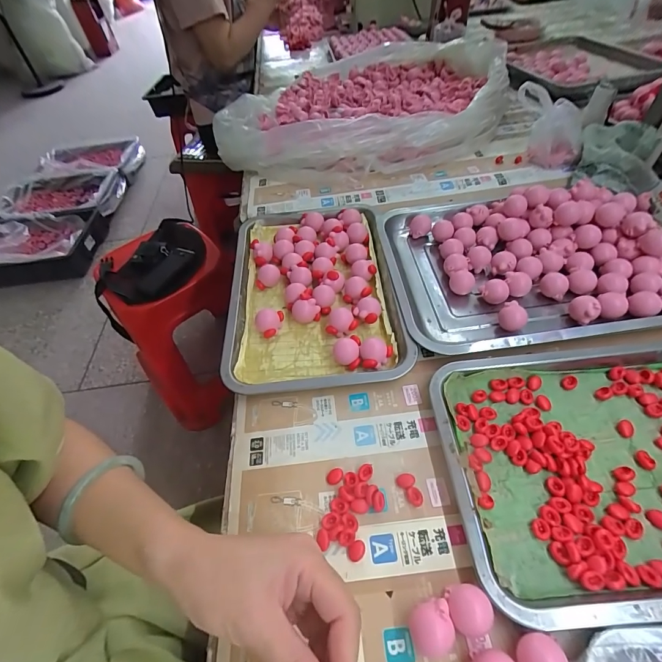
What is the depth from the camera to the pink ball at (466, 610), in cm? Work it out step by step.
Edge pixels: (470, 583), (470, 637)
Actual size across the line of sight ≈ 3.8 cm
Size in the image = 637 - 583 = 54 px
Focal length ≈ 360 px
Distance = focal length * actual size / size in the image = 360 * 3.8 / 54 = 25.3 cm
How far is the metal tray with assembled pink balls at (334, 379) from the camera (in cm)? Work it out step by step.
Edge pixels: (221, 350), (418, 349)
Actual size across the line of sight ≈ 25.5 cm
Size in the image = sqrt((418 - 221)^2 + (350 - 349)^2) = 197 px
Distance = focal length * actual size / size in the image = 360 * 25.5 / 197 = 46.6 cm
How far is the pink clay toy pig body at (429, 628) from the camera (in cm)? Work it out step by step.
Edge pixels: (433, 597), (432, 659)
Actual size across the line of sight ≈ 4.2 cm
Size in the image = sqrt((433 - 432)^2 + (659 - 597)^2) = 62 px
Distance = focal length * actual size / size in the image = 360 * 4.2 / 62 = 24.4 cm
